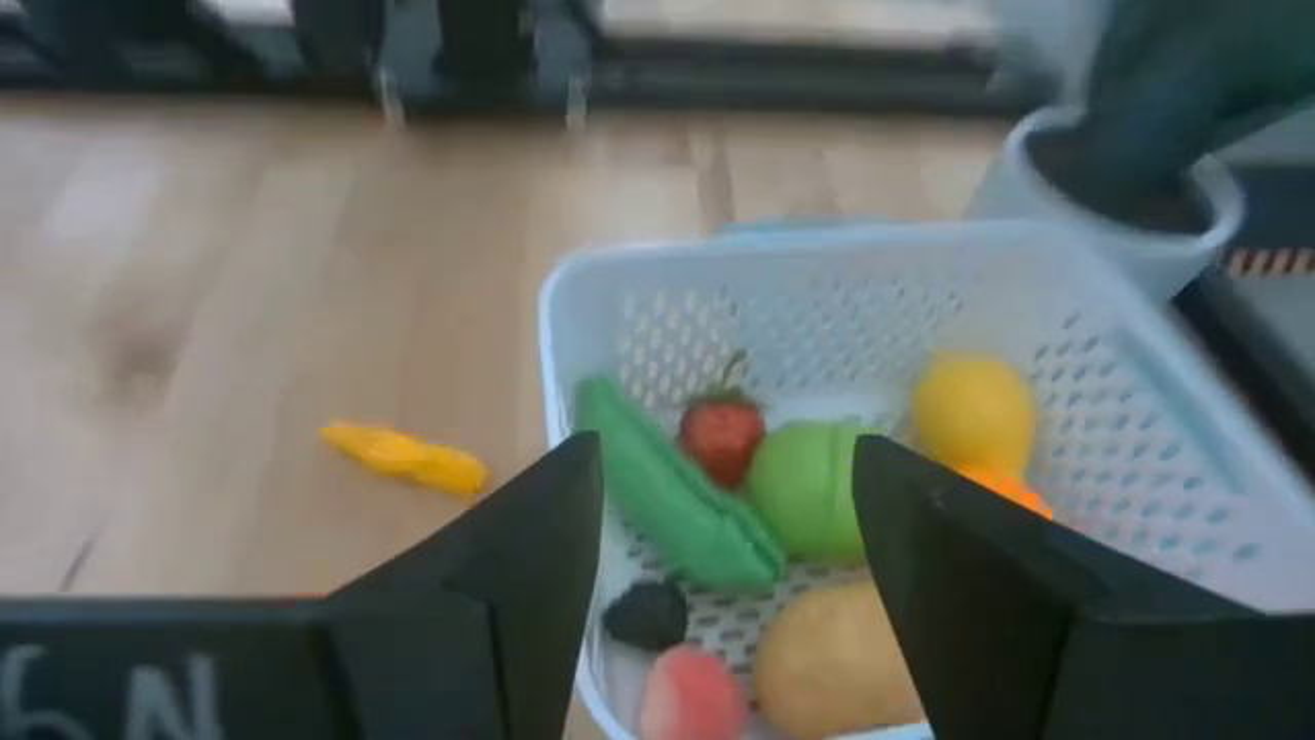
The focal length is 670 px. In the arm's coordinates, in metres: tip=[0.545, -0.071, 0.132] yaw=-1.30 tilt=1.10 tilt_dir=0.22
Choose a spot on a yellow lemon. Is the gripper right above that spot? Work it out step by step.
Yellow lemon: at (974, 408)
Spot straight below the gripper: (657, 691)
Offset right in the image ≈ 0.115 m
Offset up in the image ≈ 0.094 m
Image right, in the arm's axes = (cos(yaw), sin(yaw)) = (cos(-1.30), sin(-1.30)) = (0.267, -0.964)
Image up, in the arm's axes = (-sin(yaw), cos(yaw)) = (0.964, 0.267)
Move = offset right * image right + offset up * image up = 0.115 * (0.267, -0.964) + 0.094 * (0.964, 0.267) = (0.121, -0.086) m
Goal = tip + move = (0.545, -0.071) + (0.121, -0.086) = (0.666, -0.157) m
Length of the move = sqrt(0.121^2 + (-0.086)^2) = 0.148 m
Lined up (within 0.02 m)? 0.148 >= 0.02, so no
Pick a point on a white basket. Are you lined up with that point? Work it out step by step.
White basket: at (1161, 473)
Spot straight below the gripper: (657, 691)
Offset right in the image ≈ 0.158 m
Offset up in the image ≈ 0.057 m
Image right, in the arm's axes = (cos(yaw), sin(yaw)) = (cos(-1.30), sin(-1.30)) = (0.267, -0.964)
Image up, in the arm's axes = (-sin(yaw), cos(yaw)) = (0.964, 0.267)
Move = offset right * image right + offset up * image up = 0.158 * (0.267, -0.964) + 0.057 * (0.964, 0.267) = (0.097, -0.137) m
Goal = tip + move = (0.545, -0.071) + (0.097, -0.137) = (0.642, -0.208) m
Length of the move = sqrt(0.097^2 + (-0.137)^2) = 0.168 m
Lined up (within 0.02 m)? 0.168 >= 0.02, so no
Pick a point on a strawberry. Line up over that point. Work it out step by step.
Strawberry: at (724, 428)
Spot straight below the gripper: (657, 691)
Offset right in the image ≈ 0.023 m
Offset up in the image ≈ 0.085 m
Image right, in the arm's axes = (cos(yaw), sin(yaw)) = (cos(-1.30), sin(-1.30)) = (0.267, -0.964)
Image up, in the arm's axes = (-sin(yaw), cos(yaw)) = (0.964, 0.267)
Move = offset right * image right + offset up * image up = 0.023 * (0.267, -0.964) + 0.085 * (0.964, 0.267) = (0.088, 0.001) m
Goal = tip + move = (0.545, -0.071) + (0.088, 0.001) = (0.633, -0.070) m
Length of the move = sqrt(0.088^2 + 0.001^2) = 0.088 m
Lined up before the move (within 0.02 m)? 0.088 >= 0.02, so no
